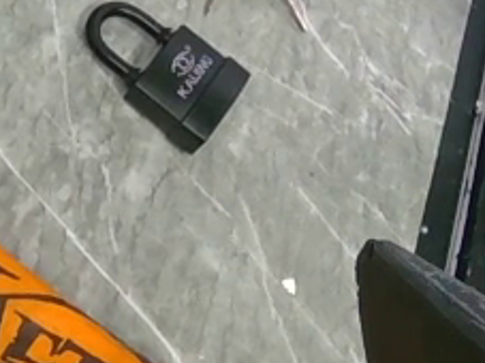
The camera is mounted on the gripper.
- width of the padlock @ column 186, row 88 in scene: 50 millimetres.
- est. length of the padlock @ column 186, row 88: 87 millimetres.
